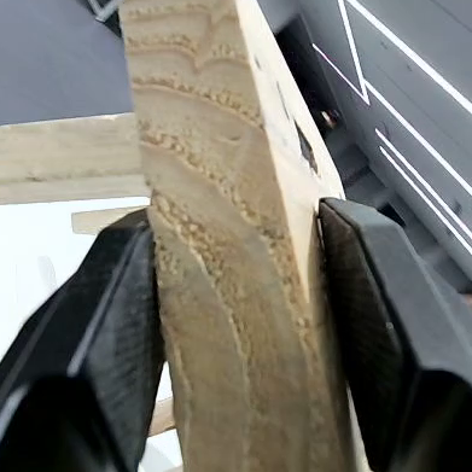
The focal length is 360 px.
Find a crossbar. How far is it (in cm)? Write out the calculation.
Position in the image: (13, 156)
Edge pixels: (14, 124), (19, 201)
Span in the image = √((19 − 14)² + (201 − 124)²) = 77 px
True span ≈ 2.9 cm
Depth = focal length × true span ÷ span in the image = 360 × 2.9 ÷ 77 = 13.6 cm
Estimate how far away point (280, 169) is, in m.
0.073
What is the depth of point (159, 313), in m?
0.072
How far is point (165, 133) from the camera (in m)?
0.079
